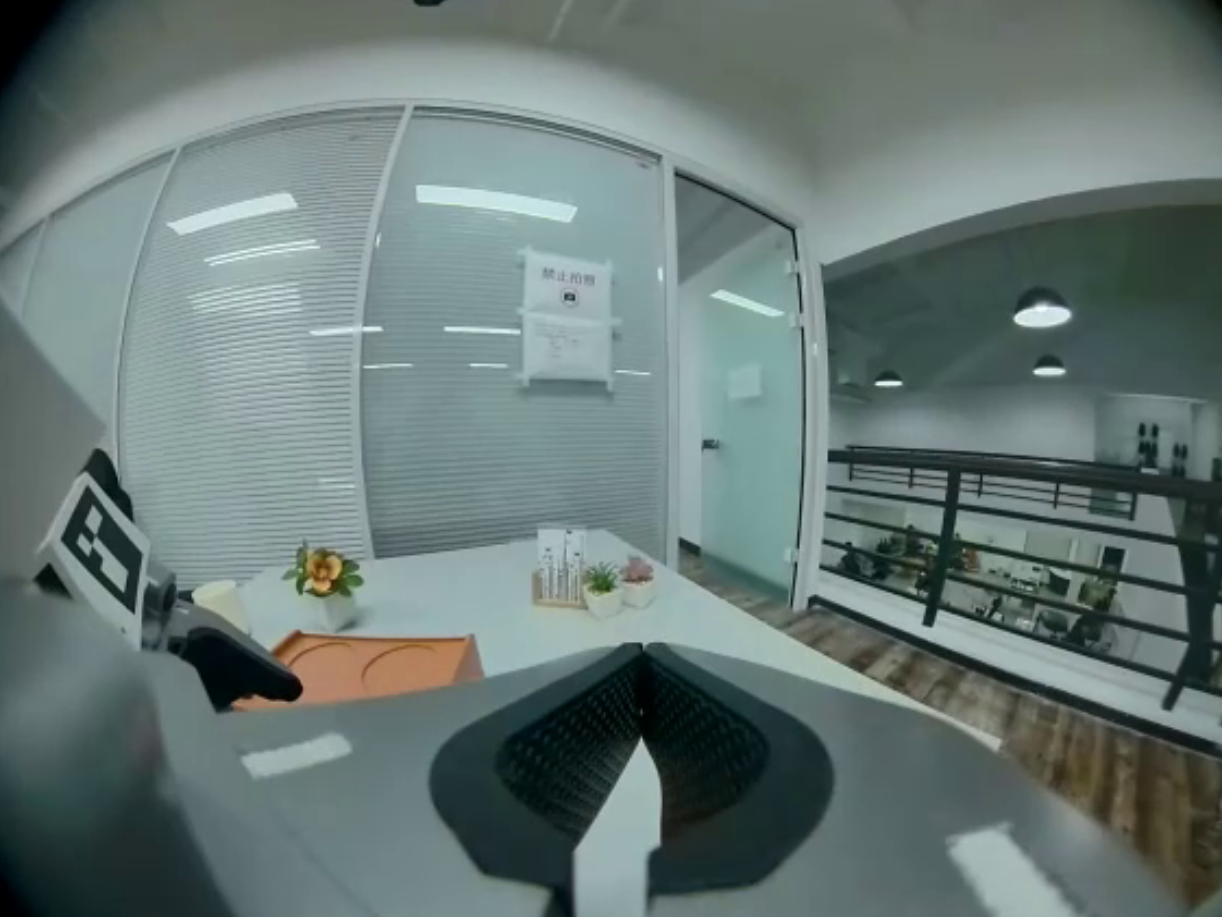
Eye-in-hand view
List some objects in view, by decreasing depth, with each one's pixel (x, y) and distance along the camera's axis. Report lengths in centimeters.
1. white paper sign: [746, 382], 200.4 cm
2. white paper sign: [554, 347], 104.1 cm
3. white paper sign: [567, 286], 102.4 cm
4. pink potted succulent: [637, 576], 52.8 cm
5. small green potted plant: [602, 589], 50.7 cm

